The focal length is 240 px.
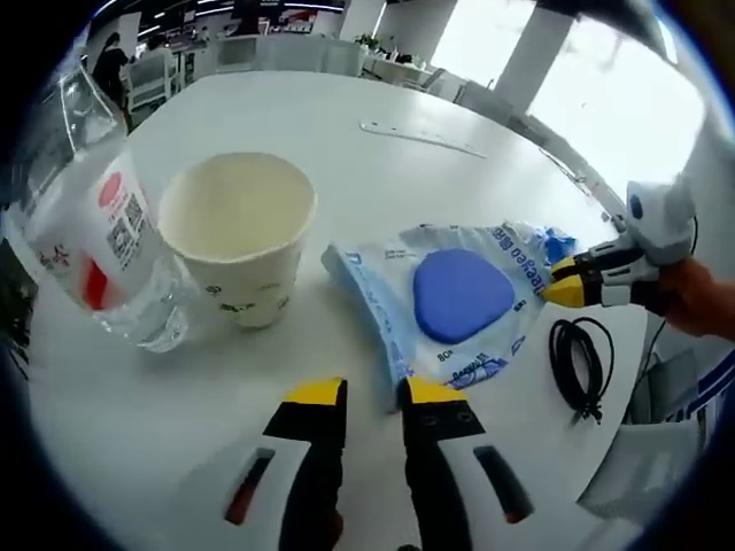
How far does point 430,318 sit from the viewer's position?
16.2 centimetres

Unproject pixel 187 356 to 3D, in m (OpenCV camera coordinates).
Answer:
(-0.112, 0.049, 0.108)

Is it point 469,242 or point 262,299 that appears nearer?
point 262,299

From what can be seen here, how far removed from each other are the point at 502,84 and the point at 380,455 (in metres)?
3.548

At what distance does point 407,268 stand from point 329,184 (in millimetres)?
123

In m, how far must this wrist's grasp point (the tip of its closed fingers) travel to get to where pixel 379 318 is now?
0.033

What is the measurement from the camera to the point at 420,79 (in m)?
2.553

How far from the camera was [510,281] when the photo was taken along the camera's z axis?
0.209m

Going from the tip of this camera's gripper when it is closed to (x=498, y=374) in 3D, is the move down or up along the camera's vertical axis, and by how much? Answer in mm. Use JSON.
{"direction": "down", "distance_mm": 27}

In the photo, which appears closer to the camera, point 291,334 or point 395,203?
point 291,334

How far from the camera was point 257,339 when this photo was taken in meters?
0.130

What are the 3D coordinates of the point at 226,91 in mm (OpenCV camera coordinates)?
(-364, -453, 381)

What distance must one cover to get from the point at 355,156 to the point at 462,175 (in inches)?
6.99

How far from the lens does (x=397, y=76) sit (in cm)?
261.9

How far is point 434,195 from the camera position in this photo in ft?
0.912

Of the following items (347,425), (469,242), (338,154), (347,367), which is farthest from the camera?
(338,154)

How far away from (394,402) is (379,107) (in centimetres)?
57.6

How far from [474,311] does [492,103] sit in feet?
7.625

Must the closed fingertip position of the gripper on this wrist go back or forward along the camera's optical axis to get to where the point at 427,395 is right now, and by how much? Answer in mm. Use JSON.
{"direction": "back", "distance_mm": 36}

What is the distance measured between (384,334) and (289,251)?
0.080 meters

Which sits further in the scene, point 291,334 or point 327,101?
point 327,101

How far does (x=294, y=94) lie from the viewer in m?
0.412

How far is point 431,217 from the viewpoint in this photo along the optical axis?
0.249 m

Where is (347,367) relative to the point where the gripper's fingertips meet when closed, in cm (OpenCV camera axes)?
(-1.4, 0.5, 1.3)

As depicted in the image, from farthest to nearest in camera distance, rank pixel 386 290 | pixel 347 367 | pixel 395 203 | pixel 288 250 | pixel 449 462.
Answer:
pixel 395 203, pixel 386 290, pixel 347 367, pixel 288 250, pixel 449 462

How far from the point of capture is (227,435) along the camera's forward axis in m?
0.092

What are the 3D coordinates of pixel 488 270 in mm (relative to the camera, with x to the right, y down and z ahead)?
(104, -5, 206)
